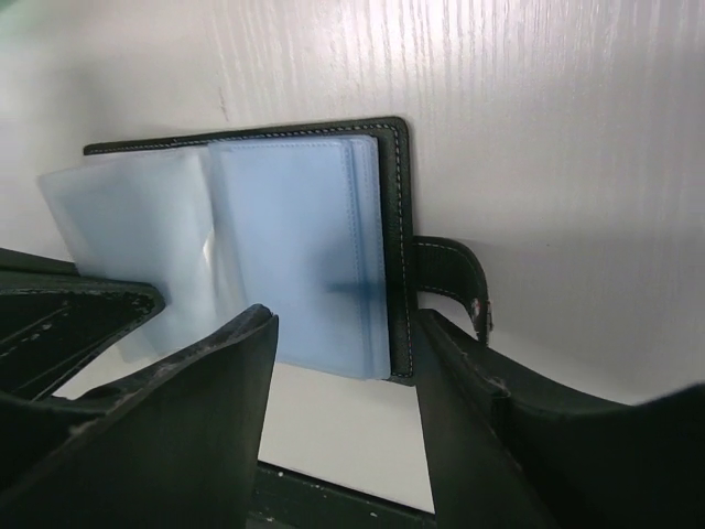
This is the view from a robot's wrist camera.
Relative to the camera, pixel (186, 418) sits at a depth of 69 mm.
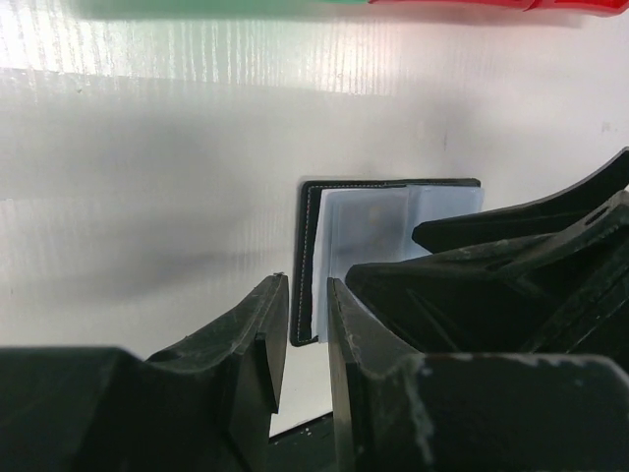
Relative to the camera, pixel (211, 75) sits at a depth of 175 mm.
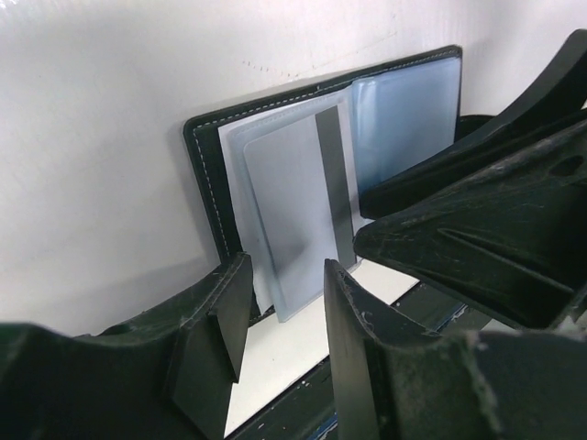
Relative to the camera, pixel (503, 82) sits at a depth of 227 mm.
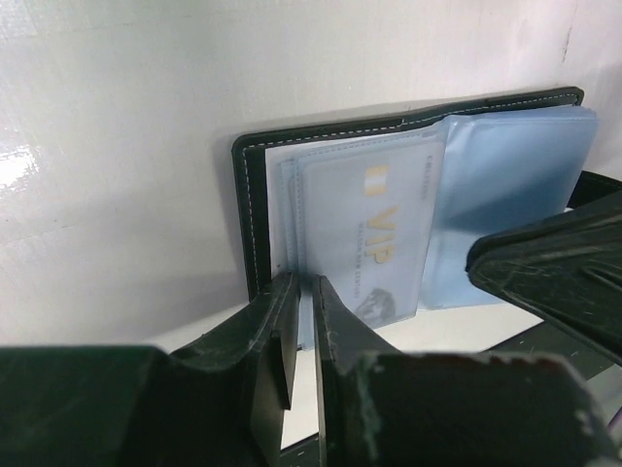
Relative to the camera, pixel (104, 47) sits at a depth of 99 mm.
